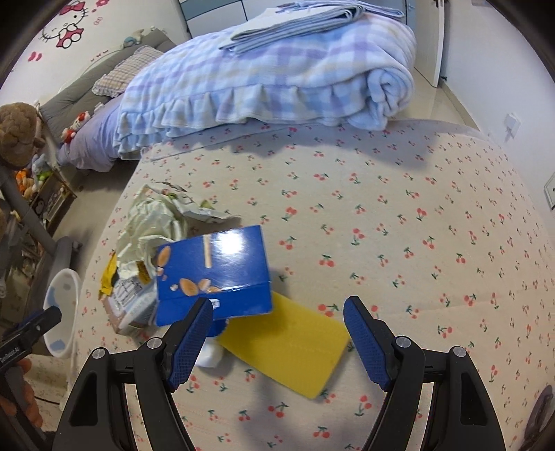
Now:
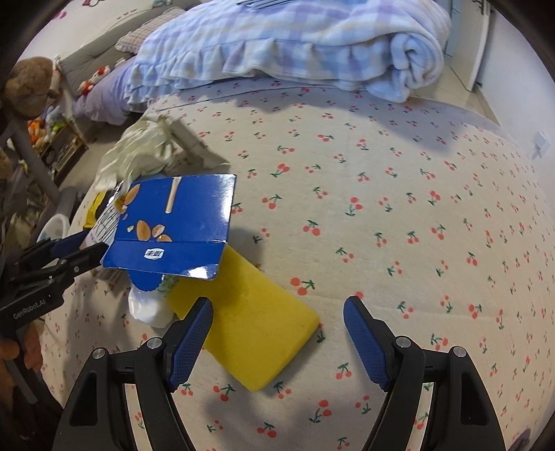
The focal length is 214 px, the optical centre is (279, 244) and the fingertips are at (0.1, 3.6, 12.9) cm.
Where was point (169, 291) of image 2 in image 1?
[220, 333]
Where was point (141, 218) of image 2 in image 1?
[182, 276]
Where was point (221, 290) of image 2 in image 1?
[267, 322]
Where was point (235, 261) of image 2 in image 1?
[275, 297]
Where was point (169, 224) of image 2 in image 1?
[213, 277]
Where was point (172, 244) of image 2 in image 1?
[222, 293]
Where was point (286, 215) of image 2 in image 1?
[303, 253]
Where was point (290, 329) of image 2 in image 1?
[326, 345]
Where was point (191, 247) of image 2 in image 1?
[240, 292]
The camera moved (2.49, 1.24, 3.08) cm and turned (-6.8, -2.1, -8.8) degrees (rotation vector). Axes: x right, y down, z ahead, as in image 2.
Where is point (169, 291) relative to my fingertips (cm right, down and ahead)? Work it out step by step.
Same point in image 1: (220, 333)
Lens distortion: too large to triangulate
Estimated depth ≈ 12.8 cm
Right of the camera ≈ -7.4 cm
Down from the camera ≈ 3.2 cm
Offset = (right, down, depth) - fingertips = (-7.4, 3.2, 12.8) - (0.1, 3.6, 12.9) = (-7.5, -0.4, -0.1) cm
Would closing now pinch that exact spot? no
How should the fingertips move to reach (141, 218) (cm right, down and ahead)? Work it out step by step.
Same point in image 1: (182, 276)
Lens distortion: too large to triangulate
Estimated depth ≈ 12.3 cm
Right of the camera ≈ -9.4 cm
Down from the camera ≈ -1.8 cm
Offset = (right, down, depth) - fingertips = (-9.4, -1.8, 12.3) - (0.1, 3.6, 12.9) = (-9.5, -5.4, -0.6) cm
Would closing now pinch that exact spot? no
